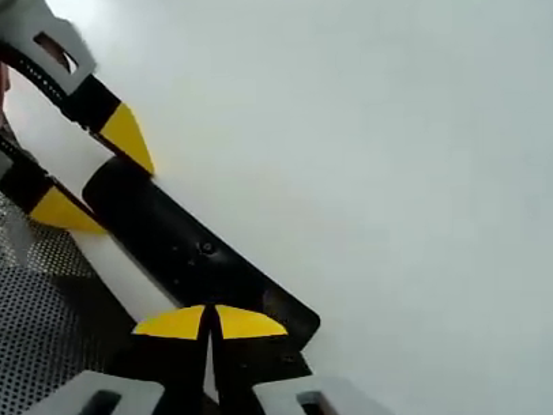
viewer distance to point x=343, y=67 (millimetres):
181
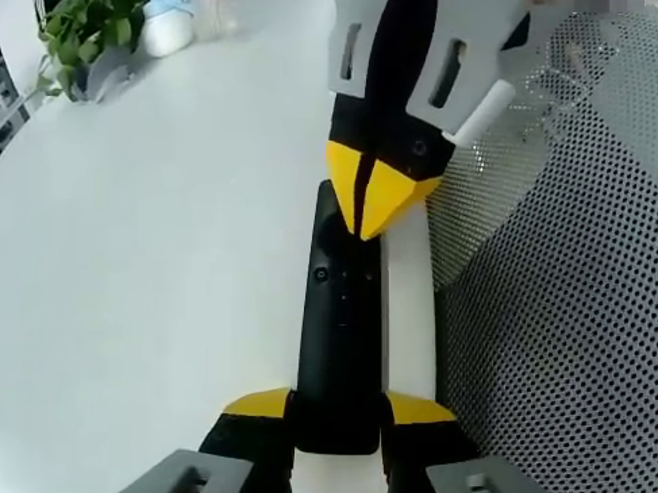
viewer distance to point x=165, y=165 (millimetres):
218
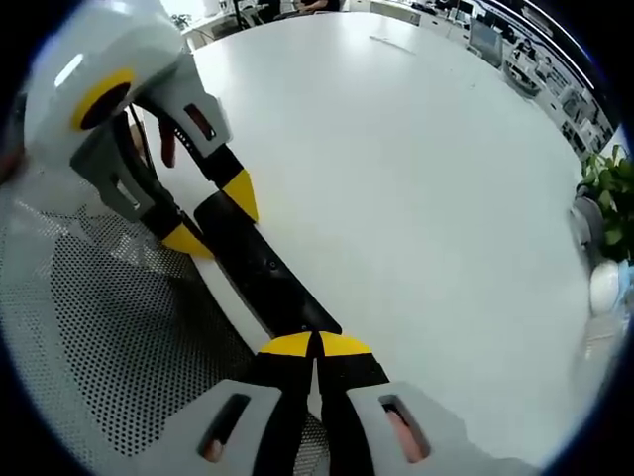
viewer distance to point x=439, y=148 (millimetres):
197
